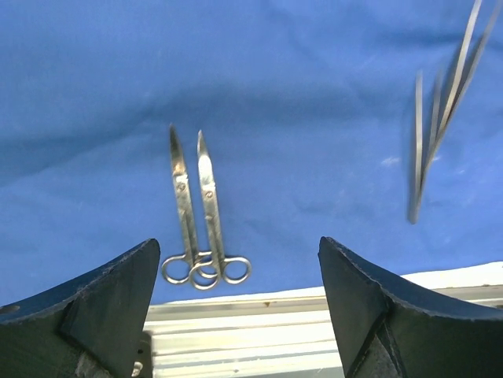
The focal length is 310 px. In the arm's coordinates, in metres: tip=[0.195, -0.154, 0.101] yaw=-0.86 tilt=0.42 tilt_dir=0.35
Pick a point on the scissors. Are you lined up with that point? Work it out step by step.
Scissors: at (218, 261)
Spot straight below the gripper: (225, 174)
Offset right in the image ≈ -0.008 m
Offset up in the image ≈ -0.077 m
Image right, in the arm's axes = (cos(yaw), sin(yaw)) = (cos(-0.86), sin(-0.86)) = (0.652, -0.758)
Image up, in the arm's axes = (-sin(yaw), cos(yaw)) = (0.758, 0.652)
Move = offset right * image right + offset up * image up = -0.008 * (0.652, -0.758) + (-0.077) * (0.758, 0.652) = (-0.064, -0.044) m
New position = tip + move = (0.195, -0.154) + (-0.064, -0.044) = (0.131, -0.198) m
Distance to move = sqrt((-0.064)^2 + (-0.044)^2) = 0.078 m
Lined up (within 0.02 m)? 0.078 >= 0.02, so no
